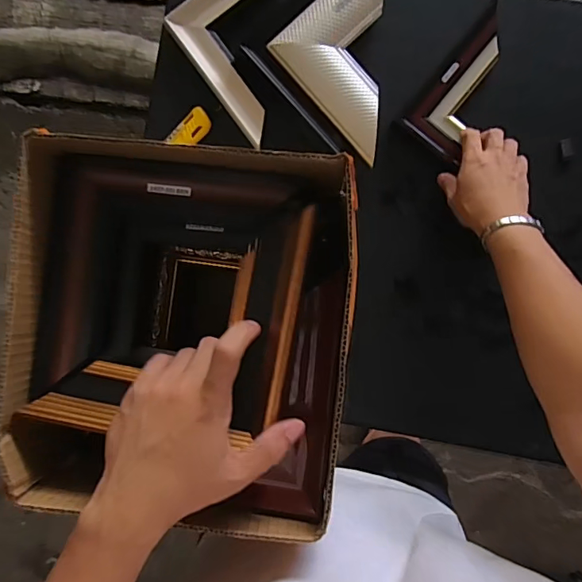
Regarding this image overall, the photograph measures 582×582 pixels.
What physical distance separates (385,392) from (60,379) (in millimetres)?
402

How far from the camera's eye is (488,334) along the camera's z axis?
0.608 metres

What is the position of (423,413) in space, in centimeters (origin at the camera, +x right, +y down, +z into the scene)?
(17.4, 16.1, 61.5)

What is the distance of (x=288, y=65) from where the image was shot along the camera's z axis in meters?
0.609

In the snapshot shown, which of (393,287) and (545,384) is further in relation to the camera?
(393,287)

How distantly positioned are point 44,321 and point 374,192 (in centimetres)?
42.0

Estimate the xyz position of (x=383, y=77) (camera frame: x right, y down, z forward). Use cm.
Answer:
(11.8, -27.0, 61.3)

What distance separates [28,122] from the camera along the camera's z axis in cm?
135.0

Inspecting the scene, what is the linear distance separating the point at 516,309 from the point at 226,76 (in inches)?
17.47

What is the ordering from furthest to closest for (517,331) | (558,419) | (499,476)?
(499,476), (517,331), (558,419)

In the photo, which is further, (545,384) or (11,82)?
(11,82)

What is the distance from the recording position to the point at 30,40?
133.4 cm

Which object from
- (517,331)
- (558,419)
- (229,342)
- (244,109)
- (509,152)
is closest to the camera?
(229,342)

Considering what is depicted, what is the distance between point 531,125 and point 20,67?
4.327ft

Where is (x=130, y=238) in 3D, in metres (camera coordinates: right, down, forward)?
(-0.141, -0.045, 0.418)

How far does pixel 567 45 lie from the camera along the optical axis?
2.162 ft

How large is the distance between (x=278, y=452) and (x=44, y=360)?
0.675 feet

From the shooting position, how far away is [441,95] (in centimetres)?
61.3

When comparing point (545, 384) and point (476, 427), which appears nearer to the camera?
point (545, 384)

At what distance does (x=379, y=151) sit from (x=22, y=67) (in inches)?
47.18

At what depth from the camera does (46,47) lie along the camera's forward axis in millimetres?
1324

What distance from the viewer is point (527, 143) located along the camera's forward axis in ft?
2.392

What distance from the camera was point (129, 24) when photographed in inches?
52.51
